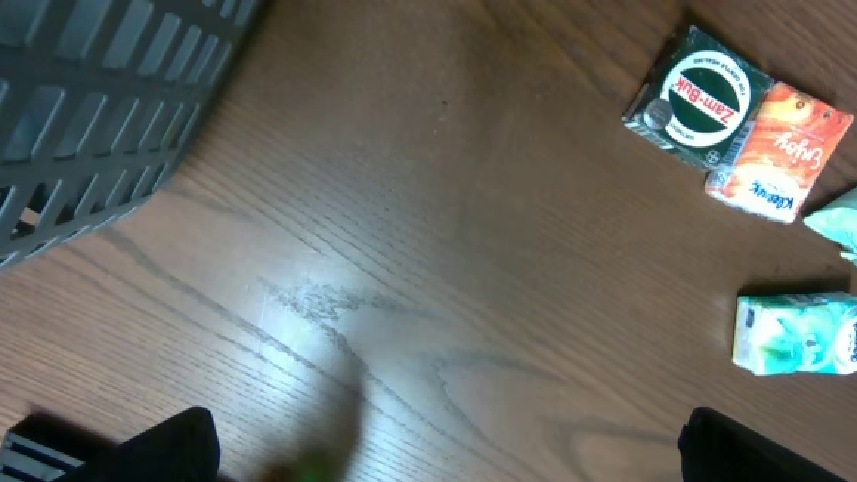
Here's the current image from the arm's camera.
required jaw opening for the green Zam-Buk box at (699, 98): 70 millimetres.
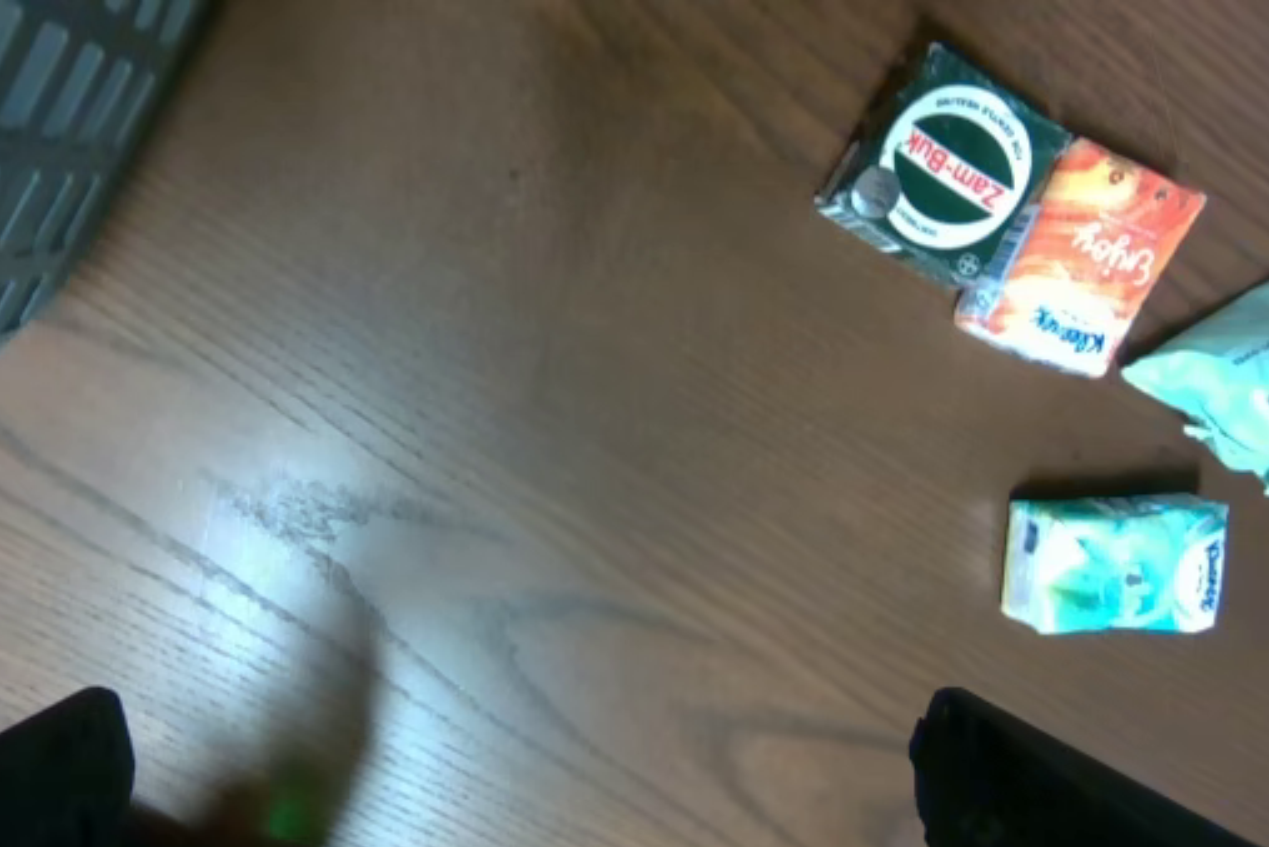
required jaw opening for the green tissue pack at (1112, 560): 52 millimetres.
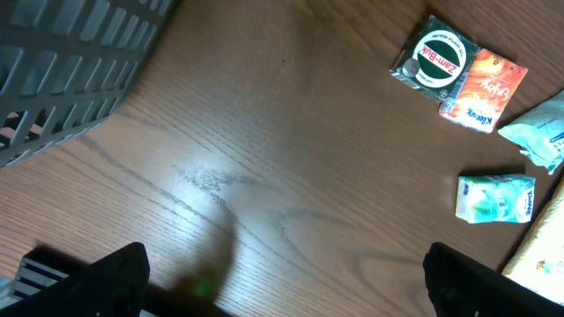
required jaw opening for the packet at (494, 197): 52 millimetres.
